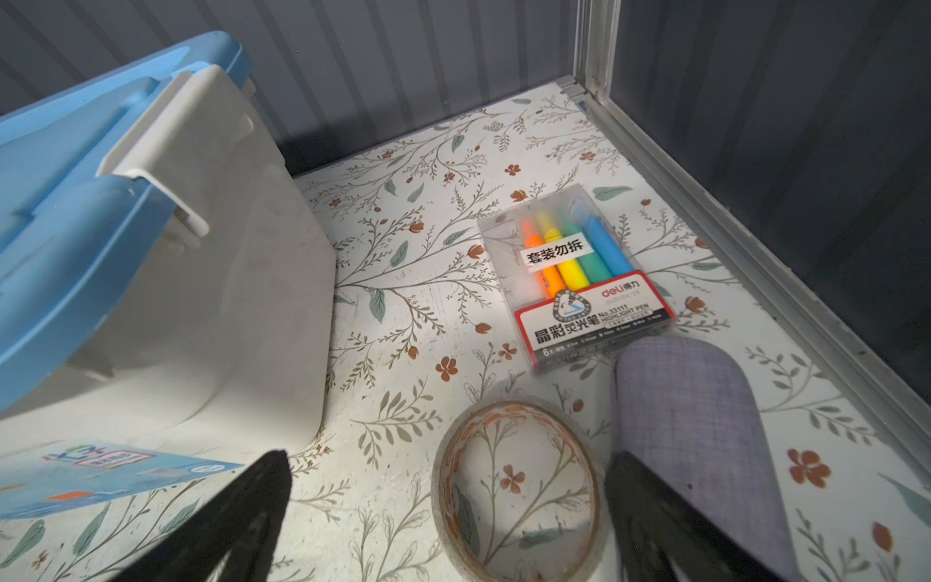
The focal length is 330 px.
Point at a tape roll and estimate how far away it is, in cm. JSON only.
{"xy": [519, 495], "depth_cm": 18.5}
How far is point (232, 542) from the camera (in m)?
0.07
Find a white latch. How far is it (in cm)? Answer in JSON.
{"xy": [176, 146], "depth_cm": 13.2}
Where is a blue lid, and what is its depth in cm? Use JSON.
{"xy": [82, 225], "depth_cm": 10.2}
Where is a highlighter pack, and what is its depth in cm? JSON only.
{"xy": [583, 299], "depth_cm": 22.3}
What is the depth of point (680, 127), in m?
0.34
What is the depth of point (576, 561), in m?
0.15
